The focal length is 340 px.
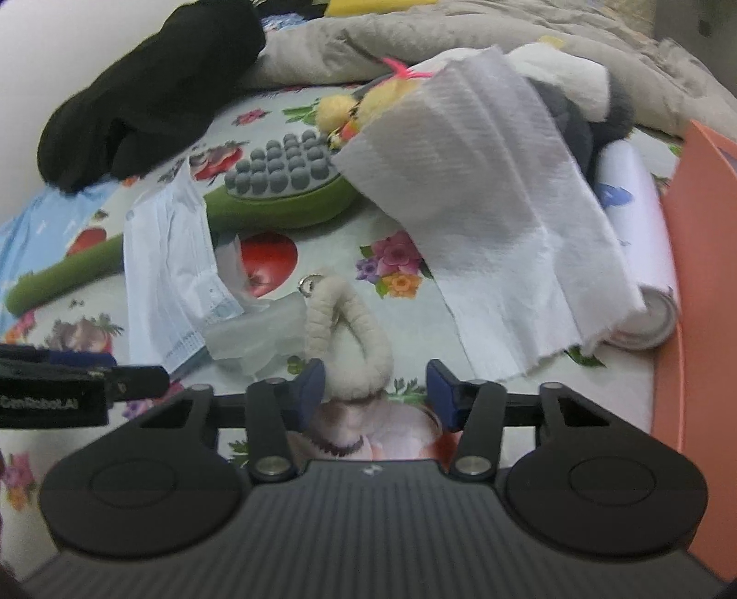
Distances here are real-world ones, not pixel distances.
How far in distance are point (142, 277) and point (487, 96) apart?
0.27 meters

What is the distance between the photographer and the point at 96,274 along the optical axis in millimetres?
251

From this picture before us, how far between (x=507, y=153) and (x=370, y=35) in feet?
1.29

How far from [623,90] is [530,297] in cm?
25.3

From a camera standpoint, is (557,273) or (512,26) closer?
(557,273)

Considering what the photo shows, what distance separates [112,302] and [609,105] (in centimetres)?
47.2

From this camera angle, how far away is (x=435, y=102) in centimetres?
16.0

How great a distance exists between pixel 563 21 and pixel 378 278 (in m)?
0.80

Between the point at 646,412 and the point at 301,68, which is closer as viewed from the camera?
the point at 646,412

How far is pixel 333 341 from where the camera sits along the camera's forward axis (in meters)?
0.20

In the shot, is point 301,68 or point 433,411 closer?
point 433,411

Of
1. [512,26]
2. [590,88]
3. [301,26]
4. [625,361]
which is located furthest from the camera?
[301,26]

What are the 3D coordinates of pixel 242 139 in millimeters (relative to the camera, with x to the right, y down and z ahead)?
(-168, -183, 384)

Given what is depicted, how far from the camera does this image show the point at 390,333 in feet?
0.65

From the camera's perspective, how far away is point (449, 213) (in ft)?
0.66

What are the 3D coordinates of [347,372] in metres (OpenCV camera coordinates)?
(-0.015, 0.048, 0.182)

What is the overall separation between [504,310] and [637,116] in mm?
445

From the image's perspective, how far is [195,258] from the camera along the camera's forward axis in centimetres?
20.7

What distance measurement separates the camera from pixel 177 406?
2.92 inches

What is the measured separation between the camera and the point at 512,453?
0.458ft

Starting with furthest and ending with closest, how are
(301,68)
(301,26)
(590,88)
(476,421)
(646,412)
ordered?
(301,26)
(301,68)
(590,88)
(646,412)
(476,421)

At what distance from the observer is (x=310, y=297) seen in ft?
0.62

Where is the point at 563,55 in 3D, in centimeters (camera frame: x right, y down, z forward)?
(17.7, -21.4, 23.1)
